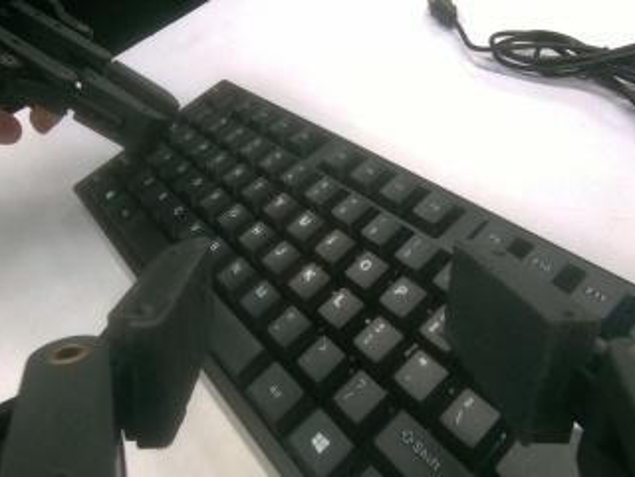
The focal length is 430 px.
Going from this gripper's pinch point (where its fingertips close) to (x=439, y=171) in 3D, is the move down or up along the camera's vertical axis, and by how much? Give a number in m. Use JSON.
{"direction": "up", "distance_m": 0.041}

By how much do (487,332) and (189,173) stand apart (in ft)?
0.638

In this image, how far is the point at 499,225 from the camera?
0.173m

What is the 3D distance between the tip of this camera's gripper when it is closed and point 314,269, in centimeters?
6.8

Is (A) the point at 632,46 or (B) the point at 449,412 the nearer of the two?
(B) the point at 449,412

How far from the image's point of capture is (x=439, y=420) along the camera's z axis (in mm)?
136

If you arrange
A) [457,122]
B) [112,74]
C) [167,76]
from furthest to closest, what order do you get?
[167,76] → [457,122] → [112,74]

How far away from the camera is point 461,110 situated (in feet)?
0.846

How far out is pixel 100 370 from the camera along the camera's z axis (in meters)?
0.060

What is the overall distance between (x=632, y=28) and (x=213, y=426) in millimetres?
325

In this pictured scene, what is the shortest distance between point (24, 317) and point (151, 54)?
281mm

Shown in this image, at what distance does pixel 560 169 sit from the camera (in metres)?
0.215

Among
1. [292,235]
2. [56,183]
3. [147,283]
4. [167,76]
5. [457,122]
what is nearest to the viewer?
[147,283]

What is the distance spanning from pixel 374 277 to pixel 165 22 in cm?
44.8

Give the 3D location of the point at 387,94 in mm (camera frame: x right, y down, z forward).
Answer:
(45, -94, 283)

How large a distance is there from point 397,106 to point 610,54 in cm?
11.2

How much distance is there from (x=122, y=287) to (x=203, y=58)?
0.236 meters

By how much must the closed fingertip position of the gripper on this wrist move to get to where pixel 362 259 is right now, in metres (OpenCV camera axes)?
(0.016, 0.002, 0.065)

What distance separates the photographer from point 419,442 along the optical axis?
0.133m

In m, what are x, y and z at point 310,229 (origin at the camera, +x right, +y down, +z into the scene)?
(-0.003, -0.004, 0.194)

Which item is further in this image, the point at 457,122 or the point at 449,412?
the point at 457,122

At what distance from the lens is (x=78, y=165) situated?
30.5 centimetres

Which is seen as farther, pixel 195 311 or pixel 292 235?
pixel 292 235

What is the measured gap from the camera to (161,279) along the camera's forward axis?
79mm

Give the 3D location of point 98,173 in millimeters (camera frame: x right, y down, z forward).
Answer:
(-139, -41, 264)

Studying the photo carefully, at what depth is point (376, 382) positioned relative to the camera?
152 millimetres

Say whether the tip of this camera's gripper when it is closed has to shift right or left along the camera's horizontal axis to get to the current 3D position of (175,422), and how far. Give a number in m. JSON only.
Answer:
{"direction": "left", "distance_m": 0.027}
